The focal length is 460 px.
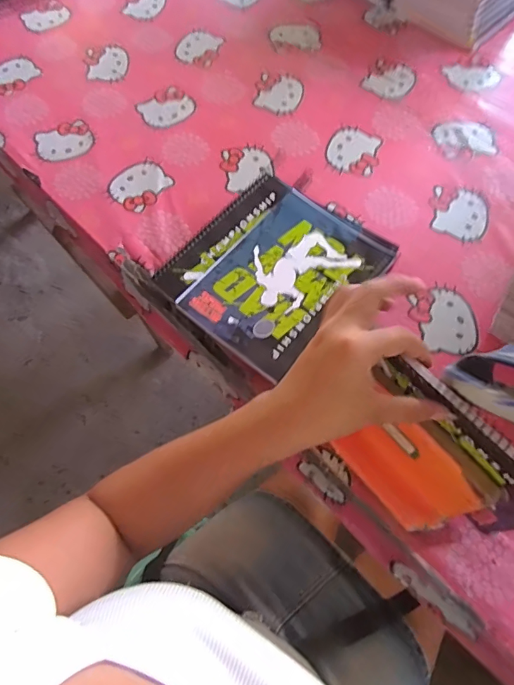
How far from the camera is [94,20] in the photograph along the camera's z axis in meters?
0.771

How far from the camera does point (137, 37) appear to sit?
0.756 metres

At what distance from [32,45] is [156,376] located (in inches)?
35.34

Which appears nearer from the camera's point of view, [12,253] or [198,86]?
[198,86]

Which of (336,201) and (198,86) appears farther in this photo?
(198,86)

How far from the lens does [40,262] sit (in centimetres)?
172.4

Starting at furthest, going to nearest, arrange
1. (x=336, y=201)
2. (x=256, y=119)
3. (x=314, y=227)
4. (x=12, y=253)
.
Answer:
(x=12, y=253) > (x=256, y=119) > (x=336, y=201) > (x=314, y=227)

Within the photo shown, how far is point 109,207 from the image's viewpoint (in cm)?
59.3

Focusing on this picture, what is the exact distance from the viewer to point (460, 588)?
1.312 ft

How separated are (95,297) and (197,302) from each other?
111.1 cm

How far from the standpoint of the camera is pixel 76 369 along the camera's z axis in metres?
1.449

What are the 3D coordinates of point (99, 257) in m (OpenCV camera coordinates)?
(-0.205, -0.110, 0.596)

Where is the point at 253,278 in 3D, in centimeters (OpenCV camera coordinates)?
(-0.4, -7.0, 50.1)

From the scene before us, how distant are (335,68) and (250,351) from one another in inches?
20.07

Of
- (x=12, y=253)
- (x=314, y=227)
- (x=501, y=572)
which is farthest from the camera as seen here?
(x=12, y=253)

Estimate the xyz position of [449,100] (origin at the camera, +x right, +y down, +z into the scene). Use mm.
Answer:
(282, -354, 671)

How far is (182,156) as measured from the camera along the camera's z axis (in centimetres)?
63.3

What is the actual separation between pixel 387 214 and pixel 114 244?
0.344 metres

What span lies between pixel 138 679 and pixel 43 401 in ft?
4.424

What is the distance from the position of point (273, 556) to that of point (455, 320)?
352mm

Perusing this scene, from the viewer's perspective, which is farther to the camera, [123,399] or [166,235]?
[123,399]

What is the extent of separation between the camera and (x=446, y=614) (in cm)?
43.0

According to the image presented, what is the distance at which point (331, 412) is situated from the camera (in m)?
0.300
